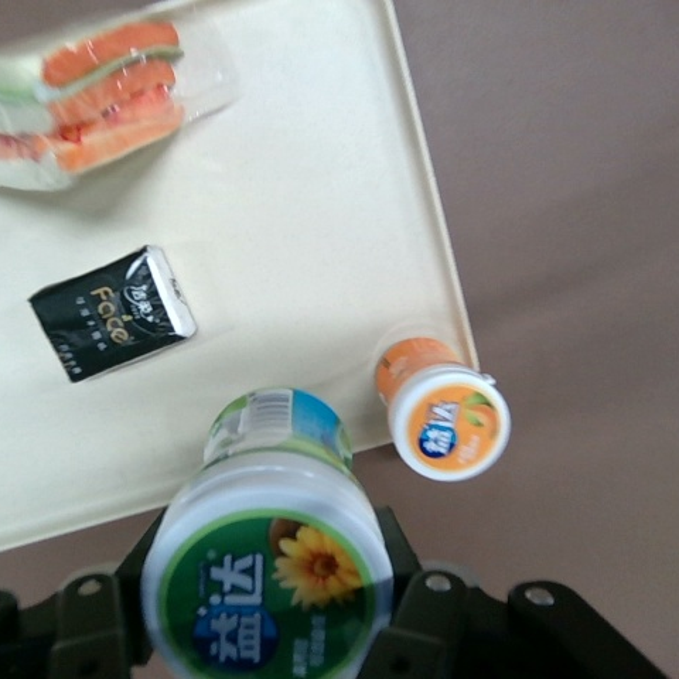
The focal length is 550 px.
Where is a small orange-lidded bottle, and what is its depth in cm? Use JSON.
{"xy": [440, 410], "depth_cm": 25.3}
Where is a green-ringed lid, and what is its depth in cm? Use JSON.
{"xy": [268, 573], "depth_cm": 11.5}
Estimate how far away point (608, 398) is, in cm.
34.2
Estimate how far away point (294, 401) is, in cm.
17.7
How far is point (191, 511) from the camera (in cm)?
11.5
